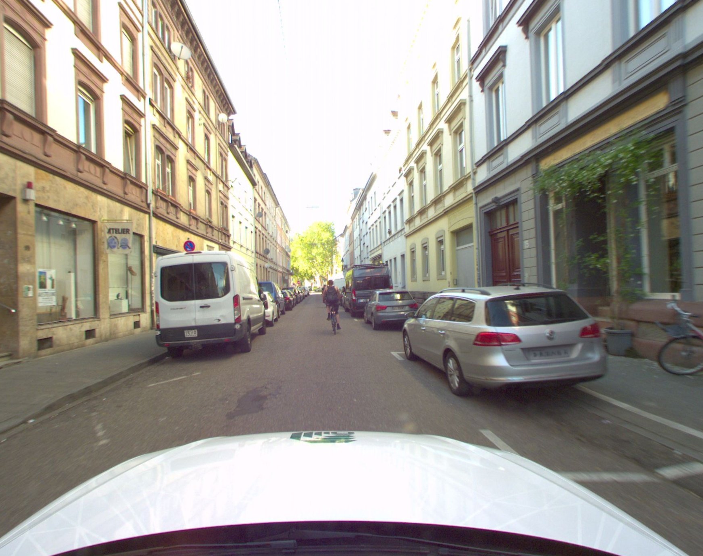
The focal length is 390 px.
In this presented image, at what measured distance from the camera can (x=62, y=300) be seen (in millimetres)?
9990

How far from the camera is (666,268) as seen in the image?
7.64m

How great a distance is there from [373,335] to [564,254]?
5638mm

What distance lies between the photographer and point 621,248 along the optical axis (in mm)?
7559

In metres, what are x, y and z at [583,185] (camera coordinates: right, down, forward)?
(4.68, -1.86, 8.51)

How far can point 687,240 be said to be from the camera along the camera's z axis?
646 centimetres

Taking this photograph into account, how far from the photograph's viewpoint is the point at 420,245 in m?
22.0

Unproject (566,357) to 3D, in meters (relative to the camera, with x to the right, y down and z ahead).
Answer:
(2.56, 0.96, 4.98)

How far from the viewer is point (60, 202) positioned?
902 centimetres

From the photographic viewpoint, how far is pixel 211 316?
28.3 ft

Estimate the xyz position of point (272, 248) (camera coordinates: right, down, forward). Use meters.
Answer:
(-11.18, -4.03, 53.19)

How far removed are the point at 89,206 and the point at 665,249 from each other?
13.2m

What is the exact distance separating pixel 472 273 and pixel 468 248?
0.99 m

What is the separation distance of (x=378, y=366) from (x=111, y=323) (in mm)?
8499

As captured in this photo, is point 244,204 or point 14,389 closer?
point 14,389

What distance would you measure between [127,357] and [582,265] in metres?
10.3

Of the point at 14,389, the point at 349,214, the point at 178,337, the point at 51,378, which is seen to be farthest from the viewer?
the point at 349,214

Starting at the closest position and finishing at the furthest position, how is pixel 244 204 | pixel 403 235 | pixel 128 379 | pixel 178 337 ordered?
pixel 128 379
pixel 178 337
pixel 403 235
pixel 244 204

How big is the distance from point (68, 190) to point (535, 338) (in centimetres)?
1080

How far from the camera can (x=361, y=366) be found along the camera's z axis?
7.60 meters

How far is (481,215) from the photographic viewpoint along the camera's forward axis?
13.8m

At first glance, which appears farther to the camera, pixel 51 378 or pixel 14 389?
pixel 51 378

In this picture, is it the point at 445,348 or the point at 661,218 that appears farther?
the point at 661,218
